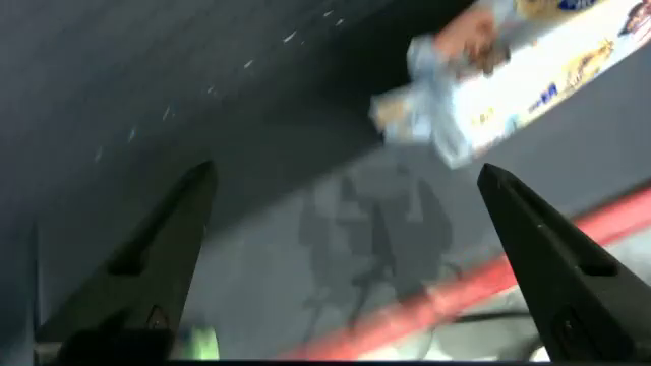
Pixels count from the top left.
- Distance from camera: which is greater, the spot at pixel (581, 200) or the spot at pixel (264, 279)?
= spot at pixel (264, 279)
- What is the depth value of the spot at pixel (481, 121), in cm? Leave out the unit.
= 24.0
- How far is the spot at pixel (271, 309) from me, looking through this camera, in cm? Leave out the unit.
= 31.9
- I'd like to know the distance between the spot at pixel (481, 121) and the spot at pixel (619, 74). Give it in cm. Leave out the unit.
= 15.7
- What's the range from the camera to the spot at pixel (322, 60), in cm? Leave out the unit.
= 39.1
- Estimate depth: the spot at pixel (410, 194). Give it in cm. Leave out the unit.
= 31.3
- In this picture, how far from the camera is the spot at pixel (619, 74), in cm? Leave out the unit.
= 28.9
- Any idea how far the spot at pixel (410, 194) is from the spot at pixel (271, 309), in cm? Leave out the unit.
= 17.1
